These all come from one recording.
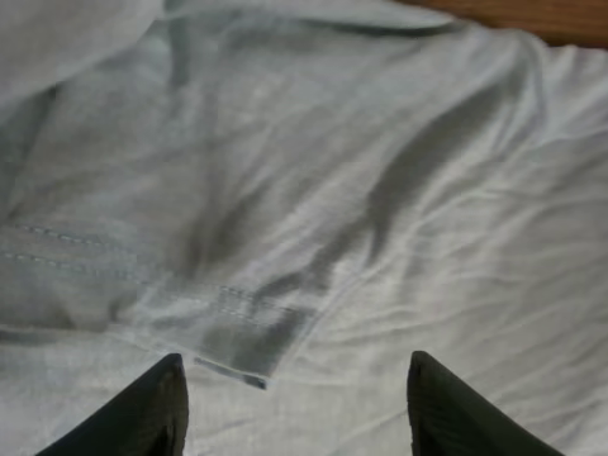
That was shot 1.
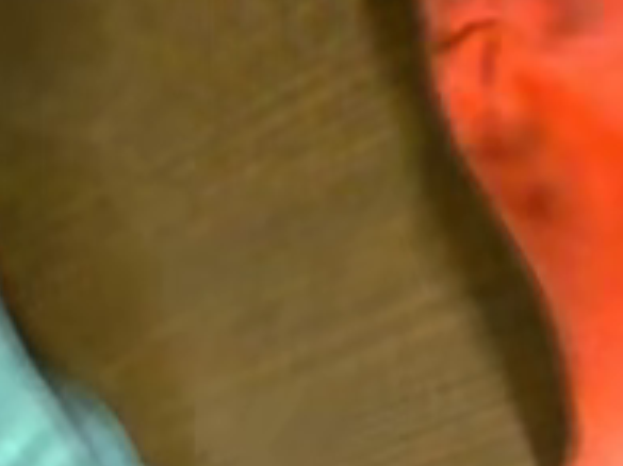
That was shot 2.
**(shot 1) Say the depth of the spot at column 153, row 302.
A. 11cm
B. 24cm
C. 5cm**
A. 11cm

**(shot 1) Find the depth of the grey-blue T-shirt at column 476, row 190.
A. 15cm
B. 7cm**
A. 15cm

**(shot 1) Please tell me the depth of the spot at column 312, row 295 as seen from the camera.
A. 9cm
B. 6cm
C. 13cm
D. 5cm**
C. 13cm

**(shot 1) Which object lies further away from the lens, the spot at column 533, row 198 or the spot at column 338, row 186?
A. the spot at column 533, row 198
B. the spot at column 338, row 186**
A. the spot at column 533, row 198

